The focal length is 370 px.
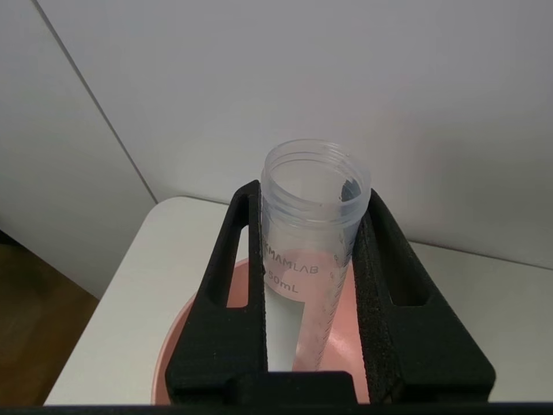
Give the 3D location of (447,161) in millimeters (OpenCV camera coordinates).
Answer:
(105, -28, 227)

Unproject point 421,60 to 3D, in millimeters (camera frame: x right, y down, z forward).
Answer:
(70, -70, 177)

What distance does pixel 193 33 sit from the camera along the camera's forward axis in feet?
0.650

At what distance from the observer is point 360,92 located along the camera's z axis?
7.96 inches

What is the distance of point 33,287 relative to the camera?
116.9cm

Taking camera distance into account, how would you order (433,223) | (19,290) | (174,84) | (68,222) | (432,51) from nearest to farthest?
(432,51), (174,84), (433,223), (68,222), (19,290)

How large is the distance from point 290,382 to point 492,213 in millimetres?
245

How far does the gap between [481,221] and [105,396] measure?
30.6cm

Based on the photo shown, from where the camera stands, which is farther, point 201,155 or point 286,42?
point 201,155

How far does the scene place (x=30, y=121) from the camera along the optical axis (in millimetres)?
316

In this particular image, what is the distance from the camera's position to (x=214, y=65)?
21.3 centimetres

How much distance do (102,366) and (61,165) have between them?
0.666 feet

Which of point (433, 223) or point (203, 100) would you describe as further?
point (433, 223)

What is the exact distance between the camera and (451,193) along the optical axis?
0.822 ft

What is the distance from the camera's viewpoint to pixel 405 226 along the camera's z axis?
29.9cm

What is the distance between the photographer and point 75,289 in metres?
1.152

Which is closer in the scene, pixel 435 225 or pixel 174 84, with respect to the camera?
pixel 174 84

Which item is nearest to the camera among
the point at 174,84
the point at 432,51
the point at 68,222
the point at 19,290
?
the point at 432,51

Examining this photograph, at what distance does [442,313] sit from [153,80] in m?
0.220

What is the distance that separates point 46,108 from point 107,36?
11.6 cm

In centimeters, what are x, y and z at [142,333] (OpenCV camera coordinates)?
(-10.8, 10.2, 30.0)

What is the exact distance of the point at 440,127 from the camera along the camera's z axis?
207 millimetres

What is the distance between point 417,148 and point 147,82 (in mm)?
176
